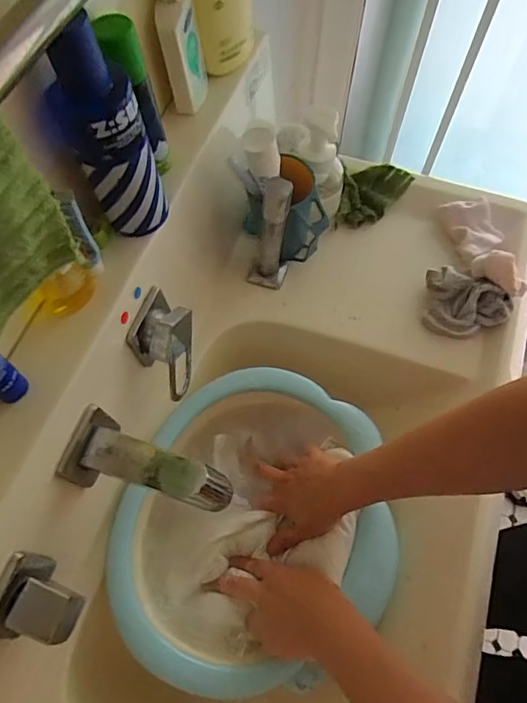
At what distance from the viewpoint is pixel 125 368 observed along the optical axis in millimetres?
472

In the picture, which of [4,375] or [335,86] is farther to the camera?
[335,86]

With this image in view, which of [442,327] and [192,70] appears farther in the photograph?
[442,327]

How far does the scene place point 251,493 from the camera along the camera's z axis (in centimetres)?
54.7

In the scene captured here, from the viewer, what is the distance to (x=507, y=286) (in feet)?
1.781

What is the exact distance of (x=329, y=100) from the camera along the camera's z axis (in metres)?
1.418

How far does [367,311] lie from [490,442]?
283 mm

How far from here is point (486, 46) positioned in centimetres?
109.5

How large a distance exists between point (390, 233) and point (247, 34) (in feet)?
0.939

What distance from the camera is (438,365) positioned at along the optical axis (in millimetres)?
564

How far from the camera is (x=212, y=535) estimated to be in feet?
1.706

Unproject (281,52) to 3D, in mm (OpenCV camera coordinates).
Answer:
(44, -704, 1158)

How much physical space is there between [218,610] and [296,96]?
1282mm

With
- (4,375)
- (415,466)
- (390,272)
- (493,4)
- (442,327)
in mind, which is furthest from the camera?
(493,4)

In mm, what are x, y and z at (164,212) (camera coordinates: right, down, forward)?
(-86, -120, 426)

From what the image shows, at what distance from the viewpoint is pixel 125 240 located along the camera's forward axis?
42.8 centimetres

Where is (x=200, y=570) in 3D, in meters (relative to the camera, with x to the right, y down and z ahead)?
(-0.067, 0.230, 0.509)

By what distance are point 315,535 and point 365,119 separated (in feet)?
4.854

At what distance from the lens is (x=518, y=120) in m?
1.334

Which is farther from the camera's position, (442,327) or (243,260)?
(243,260)

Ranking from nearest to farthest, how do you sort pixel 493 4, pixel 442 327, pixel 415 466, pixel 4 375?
pixel 4 375 < pixel 415 466 < pixel 442 327 < pixel 493 4

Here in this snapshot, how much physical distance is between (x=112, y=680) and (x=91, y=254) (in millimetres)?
390

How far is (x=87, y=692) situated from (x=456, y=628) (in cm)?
34.1
